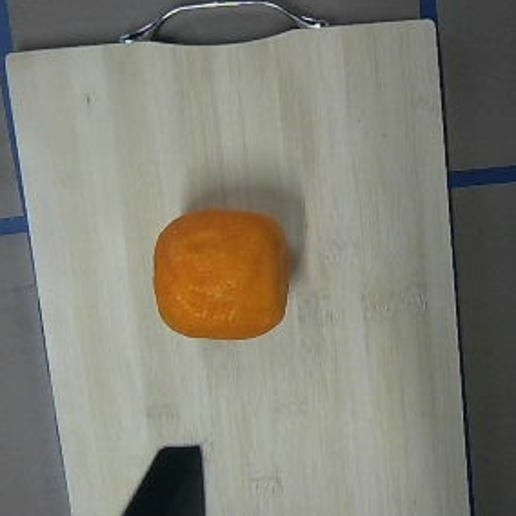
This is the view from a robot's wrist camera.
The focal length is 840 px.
Edge to edge, the orange spans 70 millimetres.
The distance between the lens and the orange is 421 millimetres.
The range from the camera to the bamboo cutting board is 505 millimetres.
